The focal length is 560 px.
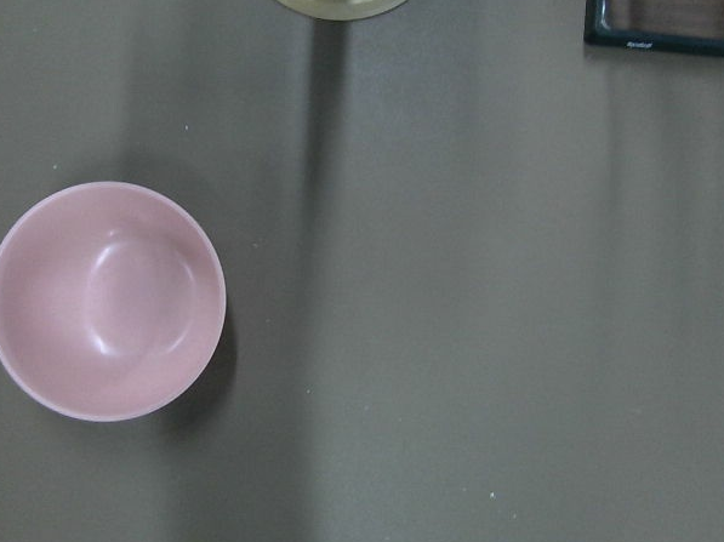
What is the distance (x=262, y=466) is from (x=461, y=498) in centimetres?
13.1

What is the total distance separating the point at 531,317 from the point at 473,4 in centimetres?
21.4

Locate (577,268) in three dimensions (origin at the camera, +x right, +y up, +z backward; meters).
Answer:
(0.142, 0.002, -0.372)

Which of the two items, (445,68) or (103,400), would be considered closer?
(103,400)

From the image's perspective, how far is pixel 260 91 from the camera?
0.374 metres

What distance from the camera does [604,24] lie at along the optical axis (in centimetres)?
36.8

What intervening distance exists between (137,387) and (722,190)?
1.310 feet

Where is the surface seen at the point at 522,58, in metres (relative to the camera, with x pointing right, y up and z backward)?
(0.107, 0.142, -0.376)

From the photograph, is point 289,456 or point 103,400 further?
point 289,456

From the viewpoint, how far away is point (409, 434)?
36.7 cm

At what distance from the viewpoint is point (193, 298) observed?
1.205 feet

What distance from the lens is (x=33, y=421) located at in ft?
1.205

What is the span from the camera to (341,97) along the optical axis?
37.4 cm

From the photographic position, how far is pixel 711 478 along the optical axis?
36.7cm

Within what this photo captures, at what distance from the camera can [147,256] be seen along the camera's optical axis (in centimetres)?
36.8

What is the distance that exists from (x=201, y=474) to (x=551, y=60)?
0.359 metres

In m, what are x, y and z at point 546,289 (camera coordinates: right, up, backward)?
(0.121, -0.012, -0.371)

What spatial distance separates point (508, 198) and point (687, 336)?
14.8 cm

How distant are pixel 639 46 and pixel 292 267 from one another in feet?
0.901

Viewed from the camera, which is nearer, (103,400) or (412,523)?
(103,400)

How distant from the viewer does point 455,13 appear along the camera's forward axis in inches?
14.85
